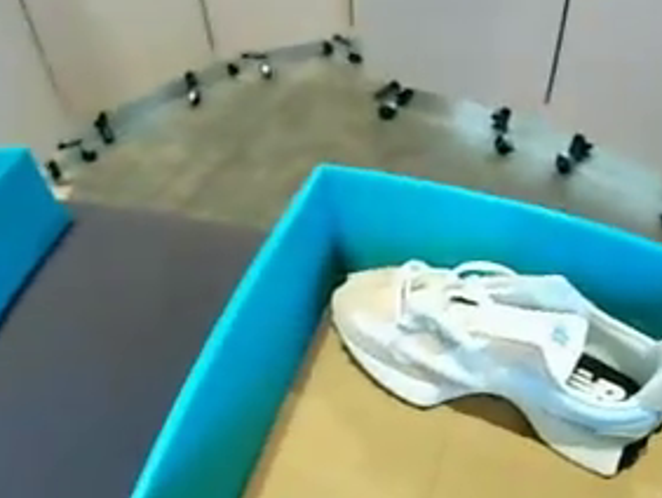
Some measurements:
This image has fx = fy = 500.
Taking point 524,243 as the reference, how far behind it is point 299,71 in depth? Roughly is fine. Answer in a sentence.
The front-to-back separation from point 524,243 back to point 299,71 is 220 cm.
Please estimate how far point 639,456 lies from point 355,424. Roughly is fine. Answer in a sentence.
From point 639,456 to point 355,424 it is 25 cm.
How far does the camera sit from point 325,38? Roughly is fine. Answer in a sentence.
In camera coordinates, point 325,38 has a depth of 261 cm.
